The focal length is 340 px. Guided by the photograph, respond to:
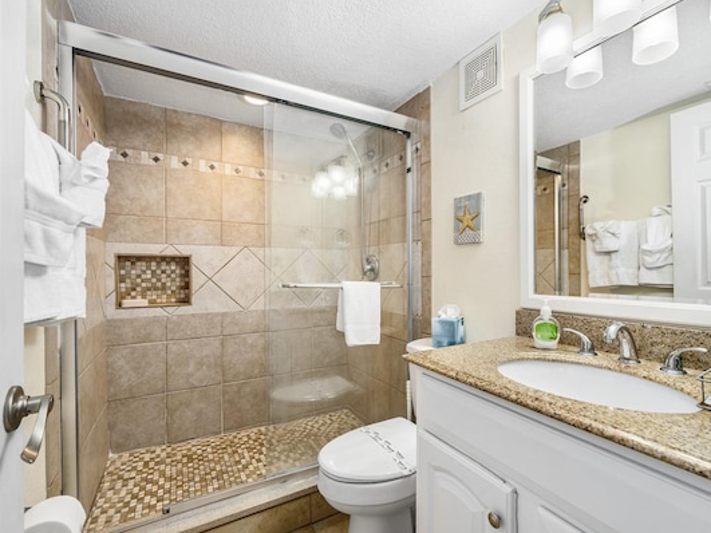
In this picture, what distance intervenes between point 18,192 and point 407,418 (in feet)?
5.34

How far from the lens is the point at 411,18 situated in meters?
1.35

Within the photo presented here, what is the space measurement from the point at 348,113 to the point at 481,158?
70 cm

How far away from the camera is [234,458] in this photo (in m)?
1.96

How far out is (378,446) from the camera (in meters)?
1.32

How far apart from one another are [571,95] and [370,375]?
1.53 m

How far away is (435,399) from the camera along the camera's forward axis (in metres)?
0.94

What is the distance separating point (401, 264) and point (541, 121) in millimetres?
953

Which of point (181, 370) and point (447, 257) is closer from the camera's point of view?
point (447, 257)

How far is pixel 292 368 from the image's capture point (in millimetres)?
1665

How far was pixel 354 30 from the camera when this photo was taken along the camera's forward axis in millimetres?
1427

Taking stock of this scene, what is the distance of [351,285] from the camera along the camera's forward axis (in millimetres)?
1692

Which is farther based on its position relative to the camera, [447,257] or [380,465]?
[447,257]

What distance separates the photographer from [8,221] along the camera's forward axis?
0.52 meters

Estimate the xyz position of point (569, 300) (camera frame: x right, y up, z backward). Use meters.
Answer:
(0.73, -0.12, -1.13)

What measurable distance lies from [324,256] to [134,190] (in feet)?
4.20

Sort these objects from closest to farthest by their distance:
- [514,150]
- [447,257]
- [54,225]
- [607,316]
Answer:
[54,225], [607,316], [514,150], [447,257]

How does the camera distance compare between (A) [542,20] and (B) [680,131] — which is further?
(A) [542,20]

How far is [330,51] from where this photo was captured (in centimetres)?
157

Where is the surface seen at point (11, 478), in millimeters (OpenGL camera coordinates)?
(-493, -306, -511)

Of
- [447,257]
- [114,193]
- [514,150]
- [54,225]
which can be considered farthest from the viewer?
[114,193]

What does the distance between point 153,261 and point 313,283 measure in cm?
117

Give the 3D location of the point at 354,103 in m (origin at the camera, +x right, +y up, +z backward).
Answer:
(0.00, 0.82, -1.72)
